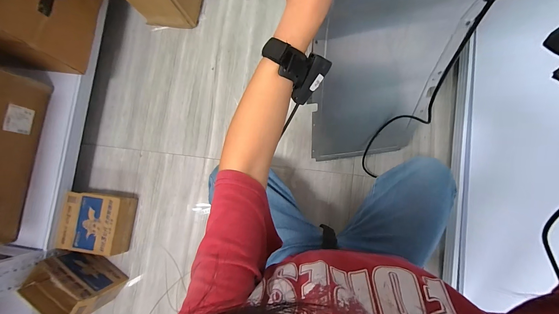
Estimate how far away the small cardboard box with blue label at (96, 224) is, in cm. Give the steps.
Opposite edges: (59, 217), (132, 229)
Physical size: about 26.6 cm
Apparent size = sqrt((132 - 59)^2 + (229 - 217)^2) = 74 px
Focal length: about 250 px
Depth = focal length * physical size / apparent size = 250 * 26.6 / 74 = 89.9 cm
